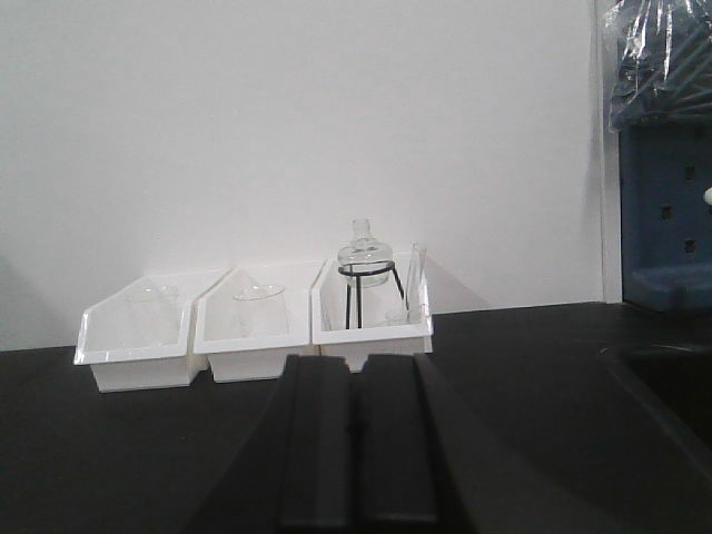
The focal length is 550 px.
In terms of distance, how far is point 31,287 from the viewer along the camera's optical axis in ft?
3.130

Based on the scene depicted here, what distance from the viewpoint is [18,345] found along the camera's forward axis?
0.979m

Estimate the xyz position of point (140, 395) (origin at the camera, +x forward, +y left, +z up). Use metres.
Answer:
(0.733, 0.284, -0.192)

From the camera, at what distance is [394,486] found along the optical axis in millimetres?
77

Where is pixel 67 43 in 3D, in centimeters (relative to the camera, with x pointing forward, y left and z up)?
(86.1, 44.8, 32.3)

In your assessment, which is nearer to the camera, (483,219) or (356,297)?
(356,297)

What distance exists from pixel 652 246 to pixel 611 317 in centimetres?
13.0

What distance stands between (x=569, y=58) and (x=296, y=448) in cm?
86.1

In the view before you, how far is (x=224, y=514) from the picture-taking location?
0.226 ft

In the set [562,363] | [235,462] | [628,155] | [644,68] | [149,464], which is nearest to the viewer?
[235,462]

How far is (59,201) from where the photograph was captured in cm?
91.8

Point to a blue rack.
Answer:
(669, 211)

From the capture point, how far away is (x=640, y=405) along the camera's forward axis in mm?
571

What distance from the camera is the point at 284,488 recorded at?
7.5 cm

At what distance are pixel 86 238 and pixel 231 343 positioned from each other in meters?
0.391

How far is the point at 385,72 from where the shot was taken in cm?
83.7

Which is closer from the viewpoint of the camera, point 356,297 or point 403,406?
point 403,406

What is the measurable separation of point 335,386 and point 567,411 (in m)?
0.547
